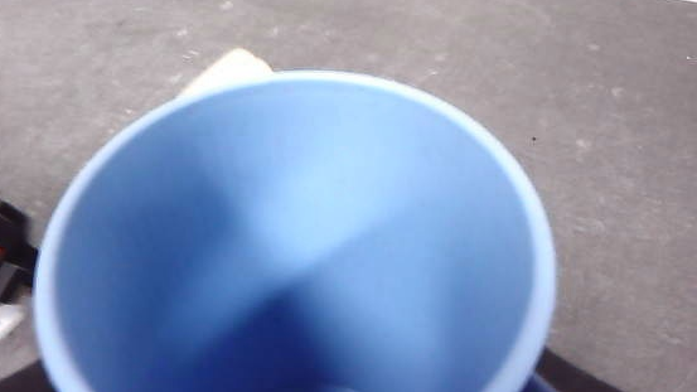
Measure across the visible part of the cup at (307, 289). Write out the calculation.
Actual span ≈ 6.9 cm
Endpoints: (35, 288), (553, 291)
Span in pixels = √((553 - 35)² + (291 - 288)²) = 518 px
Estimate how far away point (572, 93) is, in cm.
52.7
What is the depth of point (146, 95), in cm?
55.3
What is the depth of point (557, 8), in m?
0.618
